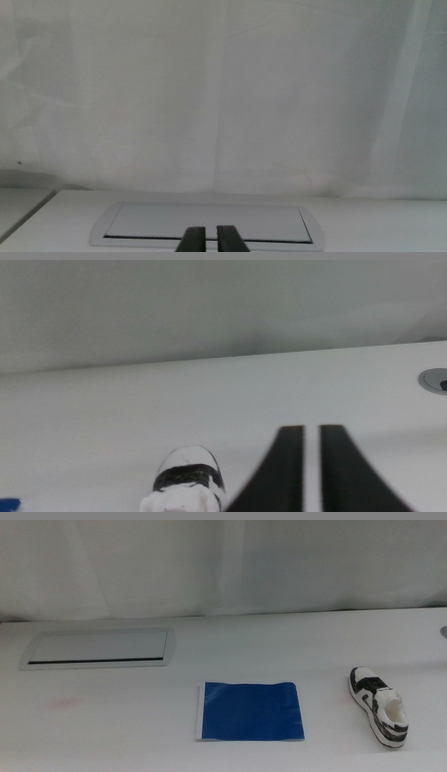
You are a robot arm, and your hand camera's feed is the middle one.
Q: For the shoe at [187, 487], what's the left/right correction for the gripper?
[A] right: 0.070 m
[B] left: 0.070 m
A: B
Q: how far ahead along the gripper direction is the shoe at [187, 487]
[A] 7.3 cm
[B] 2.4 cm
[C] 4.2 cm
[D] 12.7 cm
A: D
